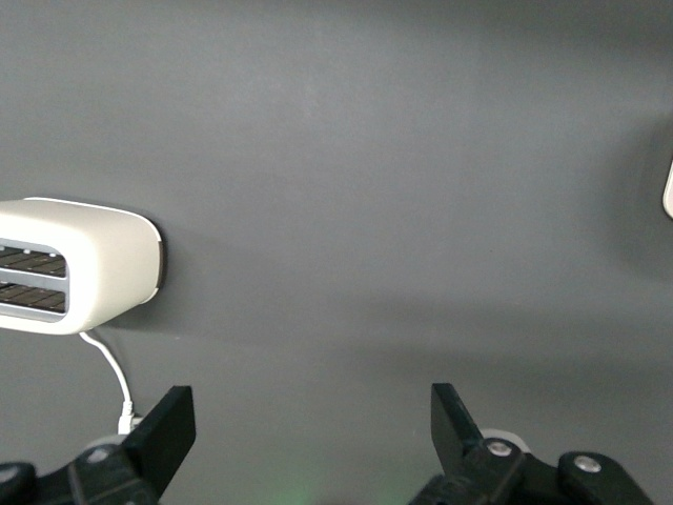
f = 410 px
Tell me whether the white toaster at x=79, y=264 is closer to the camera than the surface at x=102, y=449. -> No.
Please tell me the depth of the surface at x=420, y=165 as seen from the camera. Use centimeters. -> Approx. 55 cm.
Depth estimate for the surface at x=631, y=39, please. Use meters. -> Approx. 0.50 m.
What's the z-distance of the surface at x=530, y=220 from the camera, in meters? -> Approx. 0.55 m.
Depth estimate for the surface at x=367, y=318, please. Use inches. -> Approx. 23 in.
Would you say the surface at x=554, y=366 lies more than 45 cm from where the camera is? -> Yes.
